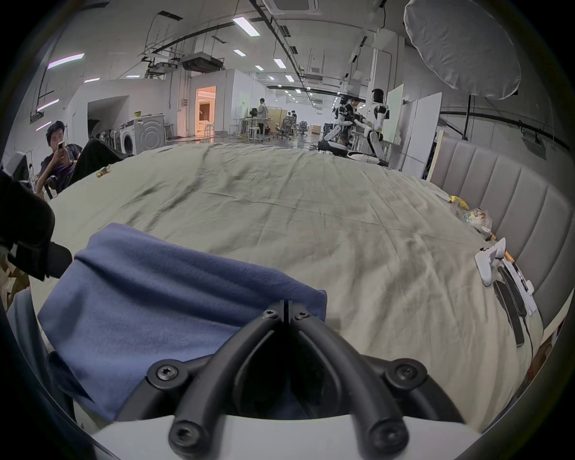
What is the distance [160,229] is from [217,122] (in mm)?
7672

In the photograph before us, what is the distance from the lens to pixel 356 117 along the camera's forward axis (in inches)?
82.66

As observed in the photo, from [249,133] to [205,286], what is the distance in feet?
18.359

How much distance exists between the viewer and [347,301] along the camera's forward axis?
15.0cm

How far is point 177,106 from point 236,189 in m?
8.036

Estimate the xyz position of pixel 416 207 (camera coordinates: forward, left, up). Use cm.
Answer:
(40.0, -37.5, 6.7)

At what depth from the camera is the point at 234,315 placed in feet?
0.407

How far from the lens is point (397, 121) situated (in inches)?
101.96

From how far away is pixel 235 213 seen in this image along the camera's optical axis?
0.837 ft

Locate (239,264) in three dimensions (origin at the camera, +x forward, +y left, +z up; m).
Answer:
(0.138, 0.041, -0.029)

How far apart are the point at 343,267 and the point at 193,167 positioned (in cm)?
49.6

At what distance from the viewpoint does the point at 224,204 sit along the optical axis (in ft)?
0.902

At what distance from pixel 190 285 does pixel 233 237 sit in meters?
0.093

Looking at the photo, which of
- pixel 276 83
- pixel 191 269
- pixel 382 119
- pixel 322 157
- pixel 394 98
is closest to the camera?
pixel 191 269

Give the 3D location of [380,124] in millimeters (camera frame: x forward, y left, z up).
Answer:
(2060, -1435, 1641)

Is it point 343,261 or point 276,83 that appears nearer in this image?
point 343,261

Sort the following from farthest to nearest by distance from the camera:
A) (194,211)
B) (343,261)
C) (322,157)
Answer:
(322,157), (194,211), (343,261)

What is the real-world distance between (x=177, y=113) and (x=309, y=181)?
799.5 cm

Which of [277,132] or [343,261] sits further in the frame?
[277,132]

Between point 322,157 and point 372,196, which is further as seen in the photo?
point 322,157

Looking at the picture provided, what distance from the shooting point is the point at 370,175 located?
0.604 m

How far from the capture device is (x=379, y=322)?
131 mm

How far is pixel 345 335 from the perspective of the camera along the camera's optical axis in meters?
0.121
